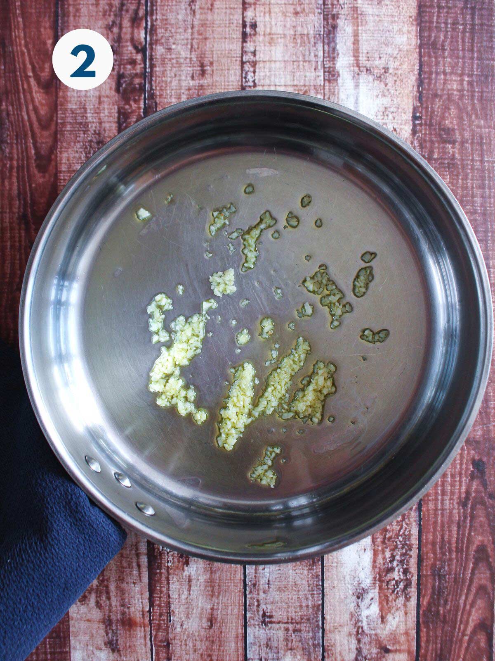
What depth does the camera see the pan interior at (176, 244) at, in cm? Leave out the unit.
38.0
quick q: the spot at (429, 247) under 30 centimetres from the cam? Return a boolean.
false
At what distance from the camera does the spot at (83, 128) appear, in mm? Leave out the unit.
383
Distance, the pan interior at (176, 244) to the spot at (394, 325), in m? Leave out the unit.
0.135
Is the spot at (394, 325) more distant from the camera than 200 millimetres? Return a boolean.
true
